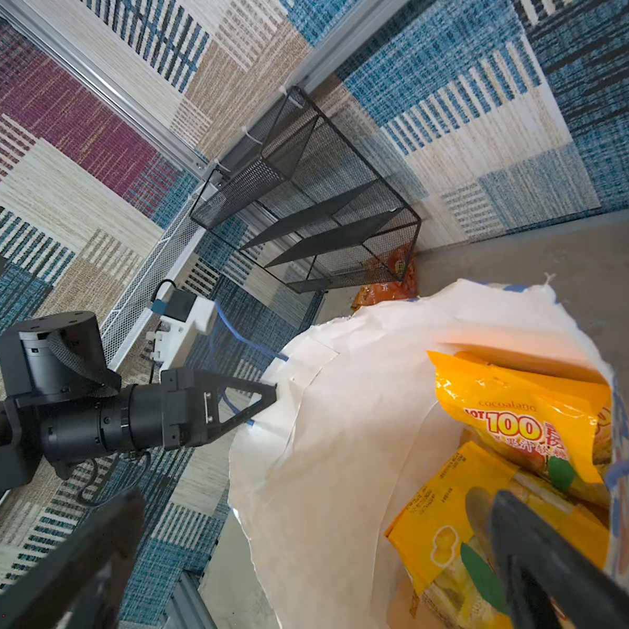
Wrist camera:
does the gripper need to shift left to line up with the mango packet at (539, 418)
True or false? false
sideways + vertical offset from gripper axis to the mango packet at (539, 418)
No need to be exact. 17 cm to the right, 10 cm down
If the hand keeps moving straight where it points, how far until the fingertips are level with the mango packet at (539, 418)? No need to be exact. 14 cm
